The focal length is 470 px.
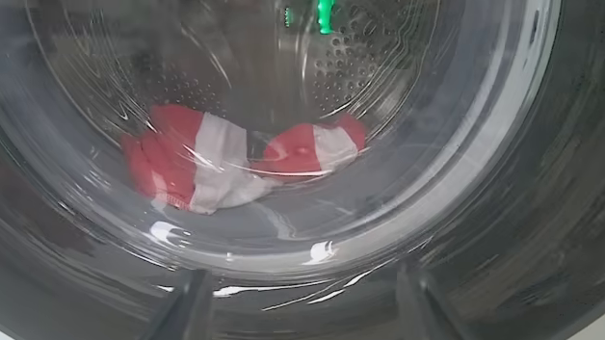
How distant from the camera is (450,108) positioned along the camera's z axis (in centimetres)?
34.2

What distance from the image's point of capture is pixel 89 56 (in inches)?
13.83

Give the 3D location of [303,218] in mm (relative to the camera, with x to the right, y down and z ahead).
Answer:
(0, 40, 377)

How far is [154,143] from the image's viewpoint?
1.295 ft

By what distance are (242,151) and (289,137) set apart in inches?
1.72

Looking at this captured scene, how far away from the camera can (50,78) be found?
332mm

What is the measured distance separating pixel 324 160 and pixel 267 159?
0.050m

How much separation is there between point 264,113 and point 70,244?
19.0cm

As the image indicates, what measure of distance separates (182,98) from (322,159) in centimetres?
12.8

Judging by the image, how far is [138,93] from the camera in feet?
1.276

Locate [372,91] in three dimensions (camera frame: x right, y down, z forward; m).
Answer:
(0.055, -0.061, 0.387)

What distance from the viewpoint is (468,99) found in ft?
1.073

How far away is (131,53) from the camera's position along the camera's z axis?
1.219 feet

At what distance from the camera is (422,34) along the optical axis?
1.151 ft

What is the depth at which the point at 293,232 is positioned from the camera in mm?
364

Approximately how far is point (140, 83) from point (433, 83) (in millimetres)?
227

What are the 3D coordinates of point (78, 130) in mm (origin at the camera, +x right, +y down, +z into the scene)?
(-163, -28, 346)

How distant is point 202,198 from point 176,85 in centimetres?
9.9
